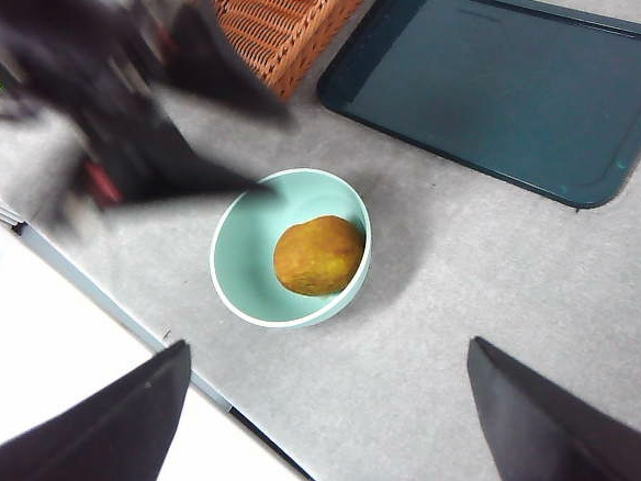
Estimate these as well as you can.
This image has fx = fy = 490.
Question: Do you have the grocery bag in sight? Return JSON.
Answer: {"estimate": false}

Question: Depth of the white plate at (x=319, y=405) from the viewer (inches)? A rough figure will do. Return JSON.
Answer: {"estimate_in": null}

Question: Find the bowl and give the pixel. Return JSON.
Answer: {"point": [238, 261]}

Question: Can you tell how far the black tray at (x=496, y=84) is from the camera (inches)? A rough figure will do. Return JSON.
Answer: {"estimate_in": 16}

Question: Which object, the point at (x=2, y=221) or the point at (x=588, y=130), has more distance to the camera? Return JSON.
Answer: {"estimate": "point at (x=2, y=221)"}

Question: What's the camera depth reading for the point at (x=168, y=250) (inches)? A rough figure will do. Return JSON.
Answer: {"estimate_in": 18}

